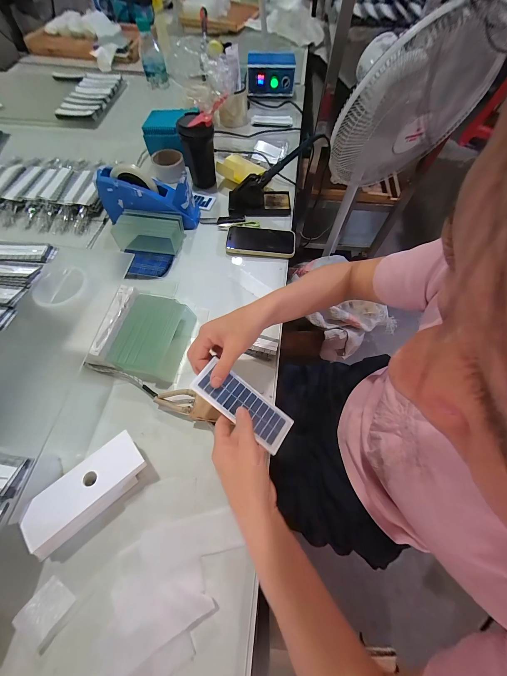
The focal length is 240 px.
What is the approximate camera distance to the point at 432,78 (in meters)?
0.550

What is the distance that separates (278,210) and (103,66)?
1.139 m

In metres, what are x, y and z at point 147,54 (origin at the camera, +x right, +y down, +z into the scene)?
(-0.284, -0.756, 0.637)

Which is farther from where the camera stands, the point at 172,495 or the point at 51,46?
the point at 51,46

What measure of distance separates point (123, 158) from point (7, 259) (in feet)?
2.478

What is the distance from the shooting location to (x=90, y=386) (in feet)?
1.341

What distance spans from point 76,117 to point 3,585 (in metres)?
1.187

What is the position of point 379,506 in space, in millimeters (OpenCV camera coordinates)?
(201, 270, 382)

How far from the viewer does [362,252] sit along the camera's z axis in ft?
5.140

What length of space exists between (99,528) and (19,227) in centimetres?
71.5

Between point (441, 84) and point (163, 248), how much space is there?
76.8 cm

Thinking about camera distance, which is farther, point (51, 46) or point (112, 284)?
point (51, 46)

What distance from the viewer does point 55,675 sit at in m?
0.272

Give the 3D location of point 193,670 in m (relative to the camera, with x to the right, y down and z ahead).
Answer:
(-0.069, 0.384, 0.276)

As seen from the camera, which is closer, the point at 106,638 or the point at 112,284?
the point at 106,638

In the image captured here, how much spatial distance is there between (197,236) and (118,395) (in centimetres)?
40.8

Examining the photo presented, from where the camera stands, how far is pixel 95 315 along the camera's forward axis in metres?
0.409

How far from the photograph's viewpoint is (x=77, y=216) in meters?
0.604

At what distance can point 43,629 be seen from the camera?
289 millimetres

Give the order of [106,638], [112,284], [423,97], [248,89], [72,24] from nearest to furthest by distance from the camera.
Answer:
[106,638] < [112,284] < [423,97] < [248,89] < [72,24]

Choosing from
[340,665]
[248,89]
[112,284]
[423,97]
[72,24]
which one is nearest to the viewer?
[340,665]

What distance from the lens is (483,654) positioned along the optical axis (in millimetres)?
175

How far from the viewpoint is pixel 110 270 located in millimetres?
450
